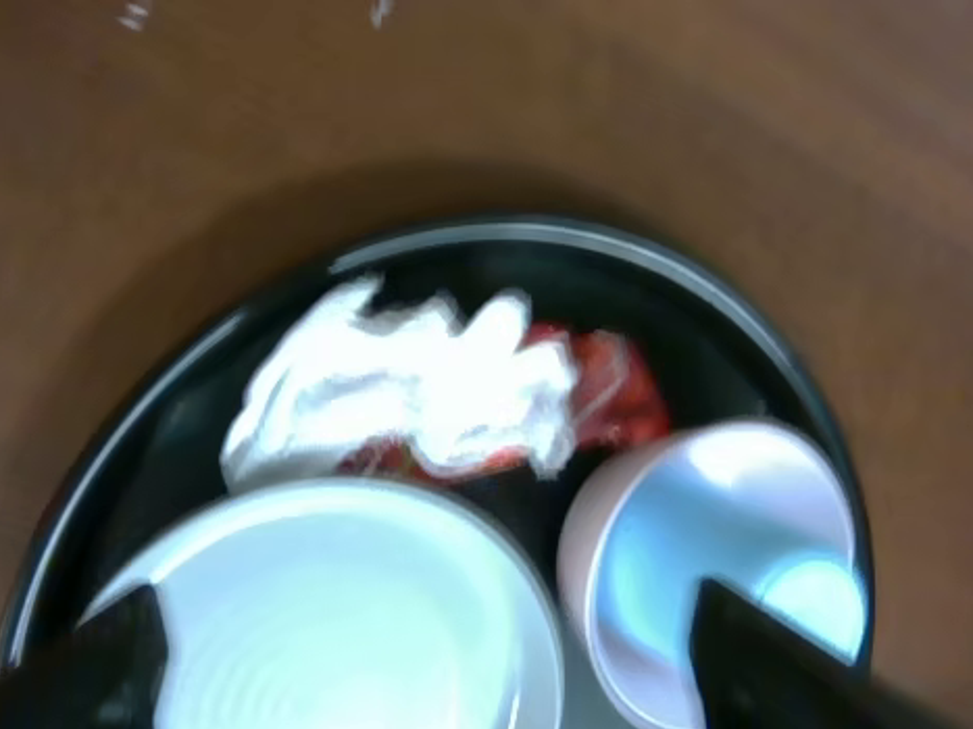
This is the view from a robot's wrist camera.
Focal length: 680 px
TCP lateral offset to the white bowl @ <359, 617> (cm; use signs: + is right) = -2.8
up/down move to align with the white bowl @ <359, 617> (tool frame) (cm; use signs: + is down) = 12.3
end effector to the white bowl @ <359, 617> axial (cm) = 12.0
